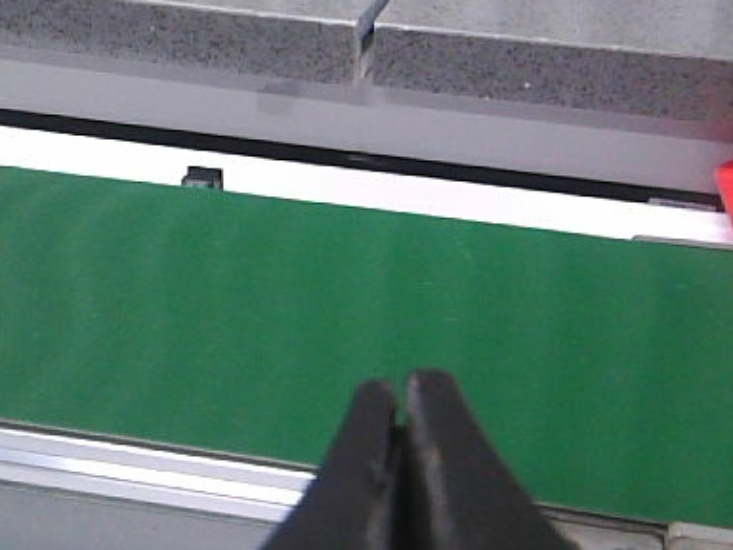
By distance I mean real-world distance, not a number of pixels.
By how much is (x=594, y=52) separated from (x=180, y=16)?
0.775 feet

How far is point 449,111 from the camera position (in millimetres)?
550

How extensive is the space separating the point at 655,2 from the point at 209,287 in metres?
0.38

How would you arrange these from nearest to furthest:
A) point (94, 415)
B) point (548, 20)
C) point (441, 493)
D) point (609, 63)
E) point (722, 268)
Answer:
point (441, 493) < point (94, 415) < point (722, 268) < point (609, 63) < point (548, 20)

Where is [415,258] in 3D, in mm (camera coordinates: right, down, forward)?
(19, -6, 359)

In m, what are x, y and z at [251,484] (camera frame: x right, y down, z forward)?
(-0.032, 0.058, 0.270)

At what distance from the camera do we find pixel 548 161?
55.8 cm

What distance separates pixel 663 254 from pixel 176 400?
194mm

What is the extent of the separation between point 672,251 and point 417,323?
115 millimetres

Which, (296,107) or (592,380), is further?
(296,107)

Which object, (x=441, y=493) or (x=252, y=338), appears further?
(x=252, y=338)

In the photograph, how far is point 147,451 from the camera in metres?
0.27

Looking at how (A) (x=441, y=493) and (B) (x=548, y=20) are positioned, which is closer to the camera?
(A) (x=441, y=493)

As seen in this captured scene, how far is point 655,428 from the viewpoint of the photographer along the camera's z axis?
28.4 cm

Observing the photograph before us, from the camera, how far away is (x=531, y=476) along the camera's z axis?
26.6cm

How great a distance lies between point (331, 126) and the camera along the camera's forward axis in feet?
1.89

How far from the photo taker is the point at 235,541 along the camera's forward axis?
0.28 meters

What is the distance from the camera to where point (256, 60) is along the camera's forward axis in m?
0.54

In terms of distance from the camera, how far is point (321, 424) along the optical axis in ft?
0.92

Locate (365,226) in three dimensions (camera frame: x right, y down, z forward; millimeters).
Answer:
(0, -20, 377)

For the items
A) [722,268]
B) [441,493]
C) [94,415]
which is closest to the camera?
[441,493]

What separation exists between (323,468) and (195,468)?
0.19 metres

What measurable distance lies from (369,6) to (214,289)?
26.9 cm
